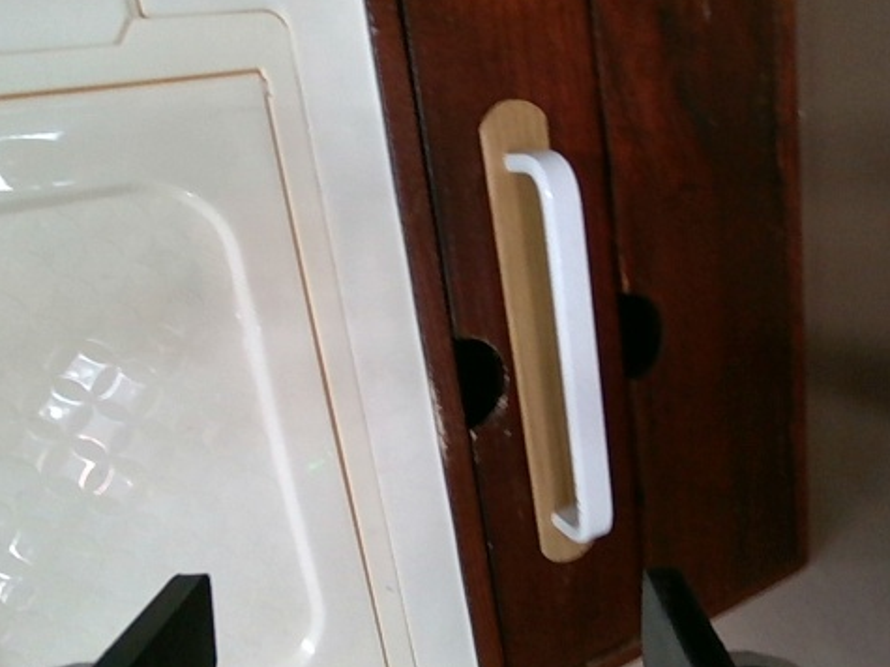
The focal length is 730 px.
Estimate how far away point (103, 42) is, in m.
0.23
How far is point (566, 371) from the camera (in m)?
0.28
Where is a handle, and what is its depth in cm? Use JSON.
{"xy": [587, 519], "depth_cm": 30.4}
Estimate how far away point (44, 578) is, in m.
0.25
